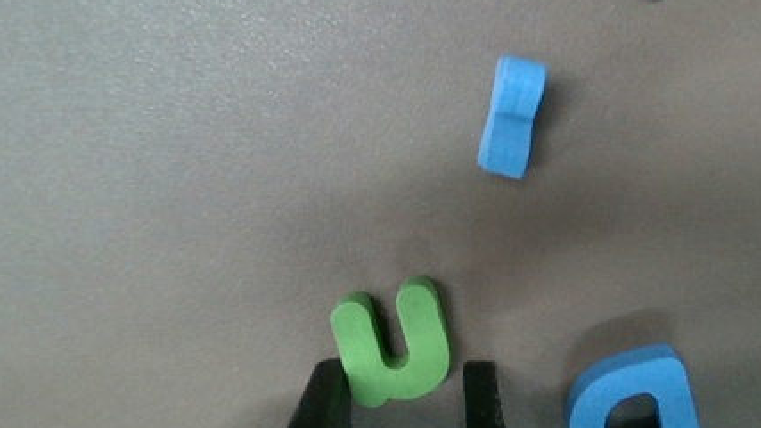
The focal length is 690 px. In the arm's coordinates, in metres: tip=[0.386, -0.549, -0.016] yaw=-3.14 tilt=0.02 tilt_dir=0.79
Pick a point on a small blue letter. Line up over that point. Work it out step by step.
Small blue letter: pixel (512, 116)
Spot straight below the gripper: (400, 402)
Offset right in the picture ≈ 0.025 m
Offset up in the picture ≈ 0.070 m
Picture right, in the arm's axes = (cos(yaw), sin(yaw)) = (cos(-3.14), sin(-3.14)) = (-1.000, -0.002)
Picture up, in the arm's axes = (-sin(yaw), cos(yaw)) = (0.002, -1.000)
Move = offset right * picture right + offset up * picture up = 0.025 * (-1.000, -0.002) + 0.070 * (0.002, -1.000) = (-0.025, -0.070) m
Goal = tip + move = (0.386, -0.549) + (-0.025, -0.070) = (0.361, -0.619) m
Distance to move = sqrt((-0.025)^2 + (-0.070)^2) = 0.074 m
Lined up before the move (within 0.02 m)? 0.074 >= 0.02, so no
